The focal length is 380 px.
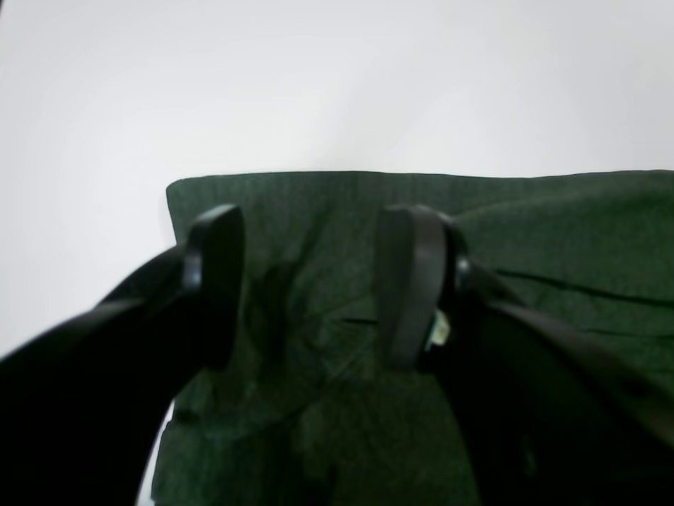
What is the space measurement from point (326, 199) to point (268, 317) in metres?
0.061

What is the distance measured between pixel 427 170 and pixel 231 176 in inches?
3.73

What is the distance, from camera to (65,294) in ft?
0.522

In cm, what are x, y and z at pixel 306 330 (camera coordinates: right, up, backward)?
(-1.4, -3.5, -17.3)

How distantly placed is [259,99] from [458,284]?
0.141 meters

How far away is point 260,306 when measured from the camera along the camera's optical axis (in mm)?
171

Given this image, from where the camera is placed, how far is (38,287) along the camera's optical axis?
0.157 metres

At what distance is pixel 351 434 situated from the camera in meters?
0.172

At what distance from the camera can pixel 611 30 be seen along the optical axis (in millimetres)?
218

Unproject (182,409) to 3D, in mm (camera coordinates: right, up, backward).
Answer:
(-65, -66, -158)

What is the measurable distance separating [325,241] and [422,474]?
0.116 m

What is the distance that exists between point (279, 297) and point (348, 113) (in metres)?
0.095

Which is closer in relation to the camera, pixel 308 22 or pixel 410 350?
pixel 410 350

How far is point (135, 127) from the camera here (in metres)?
0.170

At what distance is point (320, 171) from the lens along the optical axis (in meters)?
0.181

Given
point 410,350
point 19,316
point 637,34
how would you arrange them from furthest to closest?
point 637,34 > point 19,316 > point 410,350

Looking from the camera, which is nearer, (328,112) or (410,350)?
(410,350)

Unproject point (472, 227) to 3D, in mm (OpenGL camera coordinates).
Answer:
(66, 12, -189)

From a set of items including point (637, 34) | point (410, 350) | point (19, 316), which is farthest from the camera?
point (637, 34)

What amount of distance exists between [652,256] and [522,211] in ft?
0.263

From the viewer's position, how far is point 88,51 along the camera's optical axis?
0.170 m

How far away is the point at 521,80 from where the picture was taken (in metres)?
0.205
